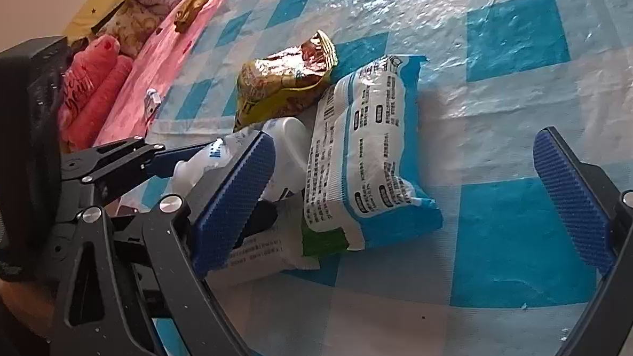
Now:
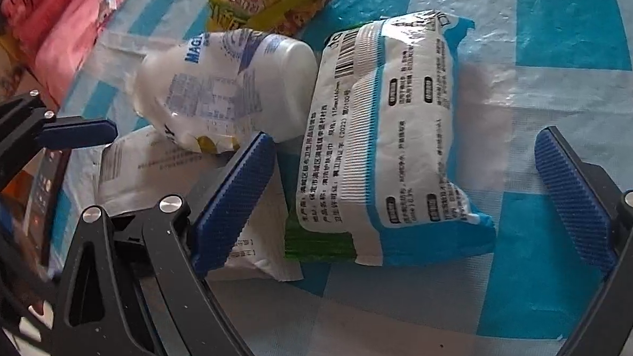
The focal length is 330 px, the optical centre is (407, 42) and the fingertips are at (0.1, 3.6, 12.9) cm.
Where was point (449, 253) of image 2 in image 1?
[407, 232]
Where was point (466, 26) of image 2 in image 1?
[418, 61]
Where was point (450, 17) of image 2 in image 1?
[402, 58]
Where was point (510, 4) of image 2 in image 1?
[462, 33]
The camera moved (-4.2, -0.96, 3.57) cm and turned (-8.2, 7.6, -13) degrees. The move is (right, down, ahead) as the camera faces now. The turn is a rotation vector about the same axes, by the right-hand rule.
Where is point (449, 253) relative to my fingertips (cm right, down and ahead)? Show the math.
In image 1: (407, 232)
Lens distortion: too large to triangulate
Depth by eye ~ 8.4 cm
Right of the camera ~ 1.2 cm
Down from the camera ~ 6.4 cm
Offset = (right, down, depth) - fingertips = (1.2, 6.4, 8.4) - (0.1, 3.6, 12.9) = (1.1, 2.8, -4.5) cm
Between the fingers? no
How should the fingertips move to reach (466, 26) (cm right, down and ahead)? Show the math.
In image 1: (418, 61)
Lens distortion: small
Corrected for the turn = (418, 61) rotated by (8.2, -7.6, 13) degrees = (375, 11)
Parallax in x = 375 - 466 = -91 px
Pixels from centre = 375 - 407 = -32 px
Depth = (focal length * move right - pixels from centre * move ahead) / parallax = (330 * (-4.2) - (-32) * 3.57) / (-91) = (-1386 - (-114.24)) / (-91) = -1271.76 / (-91) = 14.0 cm
Right of the camera = (x - centre x) * depth / focal length = (466 - 407) * 14.0 / 330 = 2.5 cm
Down from the camera = (y - centre y) * depth / focal length = (26 - 42) * 14.0 / 330 = -0.7 cm
Offset = (right, down, depth) - fingertips = (2.5, -0.7, 14.0) - (0.1, 3.6, 12.9) = (2.4, -4.3, 1.1) cm
Between the fingers? no
